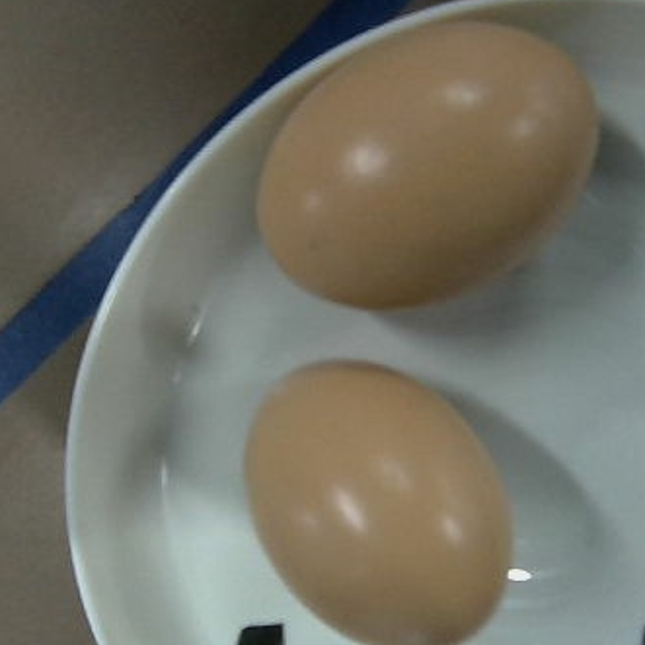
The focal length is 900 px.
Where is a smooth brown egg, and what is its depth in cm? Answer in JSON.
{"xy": [375, 488], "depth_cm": 14.8}
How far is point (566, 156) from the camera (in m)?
0.141
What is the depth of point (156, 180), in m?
0.170
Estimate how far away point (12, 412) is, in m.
0.180
